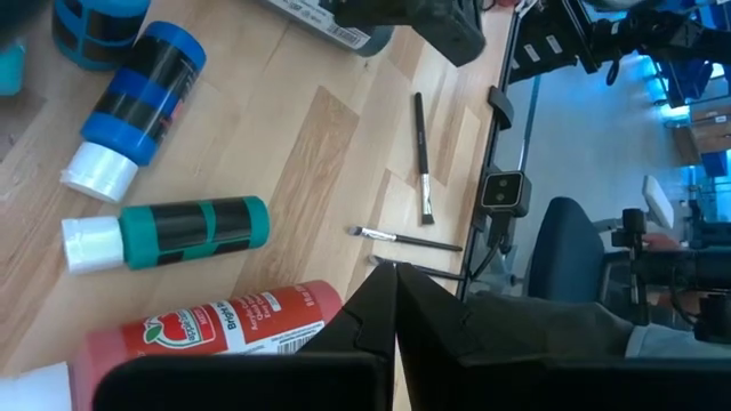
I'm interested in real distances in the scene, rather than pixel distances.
distance from the spot at pixel [230, 239] to the spot at pixel [200, 106] is roughly 3.6 inches
Of the spot at pixel [583, 289] and the spot at pixel [102, 235], the one nearer the lens is the spot at pixel [102, 235].
The scene depth at the spot at pixel [230, 239] is 8.3 inches.
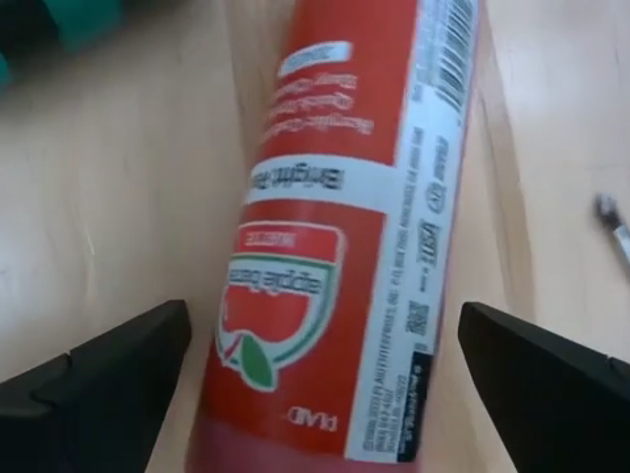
distance from the spot at pixel [162, 142] to the spot at pixel [402, 90] is roughly 2.2 inches
Of the spot at pixel [183, 398] and the spot at pixel [578, 188], the one nearer the lens is the spot at pixel [183, 398].
The scene depth at the spot at pixel [402, 90] is 3.3 inches.
